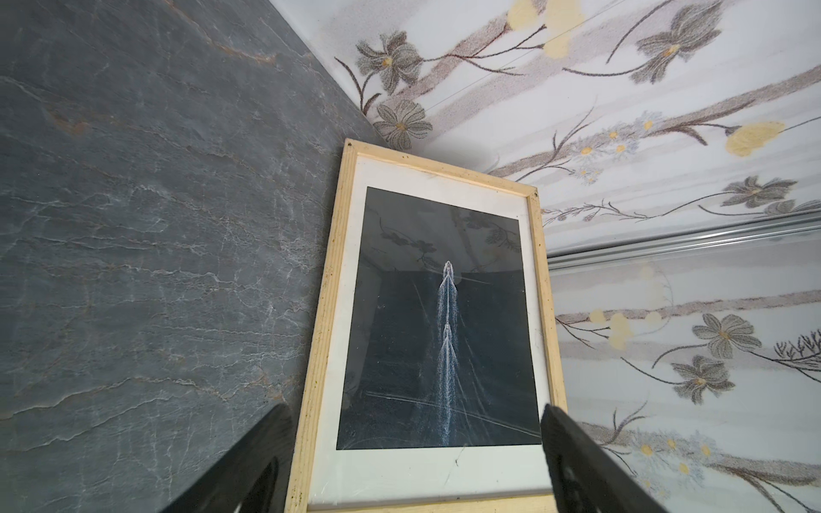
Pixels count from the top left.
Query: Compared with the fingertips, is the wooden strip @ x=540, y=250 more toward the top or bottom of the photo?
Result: The wooden strip @ x=540, y=250 is closer to the top edge than the fingertips.
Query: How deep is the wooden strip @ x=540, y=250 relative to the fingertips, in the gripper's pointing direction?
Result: Still 33.5 centimeters.
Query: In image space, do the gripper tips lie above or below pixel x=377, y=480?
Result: In the picture, the gripper tips are above pixel x=377, y=480.
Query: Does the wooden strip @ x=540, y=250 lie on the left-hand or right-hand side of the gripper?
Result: Right!
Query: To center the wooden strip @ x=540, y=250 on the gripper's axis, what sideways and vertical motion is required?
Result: Shift 19.1 centimeters right and 10.7 centimeters down.
